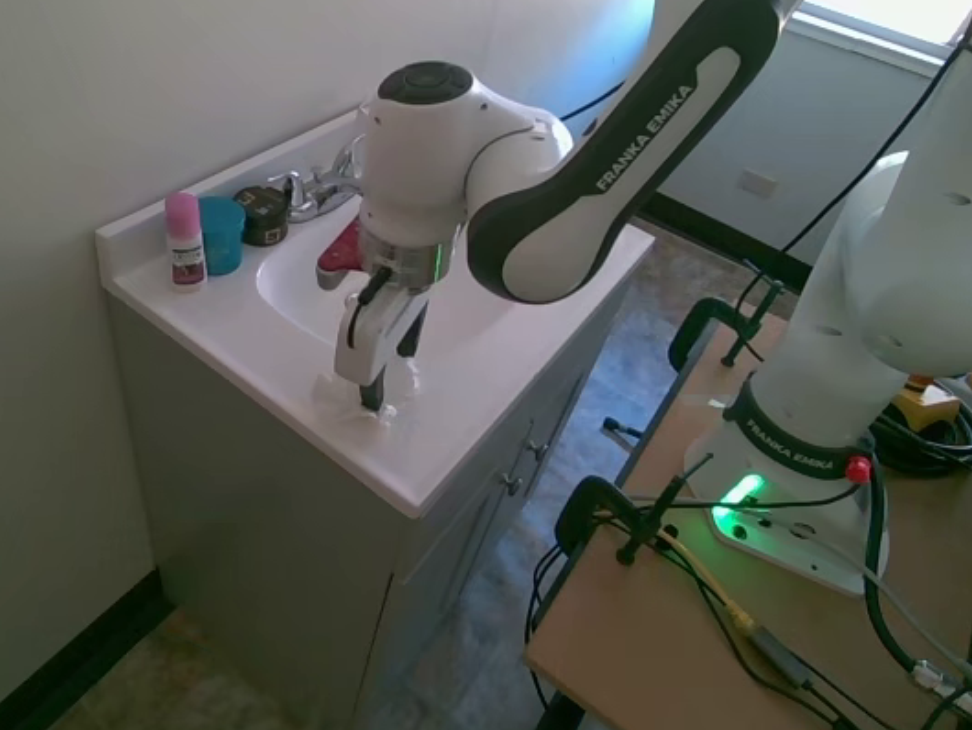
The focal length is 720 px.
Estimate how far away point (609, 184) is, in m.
0.47
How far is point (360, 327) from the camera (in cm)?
60.2
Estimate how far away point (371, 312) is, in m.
0.61
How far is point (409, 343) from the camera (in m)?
0.79
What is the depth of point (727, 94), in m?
0.45
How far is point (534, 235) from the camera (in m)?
0.49
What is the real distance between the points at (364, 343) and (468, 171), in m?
0.17
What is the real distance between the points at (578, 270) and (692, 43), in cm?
16.1
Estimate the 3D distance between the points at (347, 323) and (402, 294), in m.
0.06
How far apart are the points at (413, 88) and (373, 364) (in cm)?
23.4
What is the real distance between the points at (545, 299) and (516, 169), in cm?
9.8
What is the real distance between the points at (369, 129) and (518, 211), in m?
0.14
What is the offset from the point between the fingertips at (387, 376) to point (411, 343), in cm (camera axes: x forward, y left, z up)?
1.0, -2.6, 3.5
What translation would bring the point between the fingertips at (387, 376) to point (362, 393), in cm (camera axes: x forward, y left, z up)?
-4.8, 2.6, -1.2
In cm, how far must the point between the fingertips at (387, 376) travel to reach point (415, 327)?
6.2
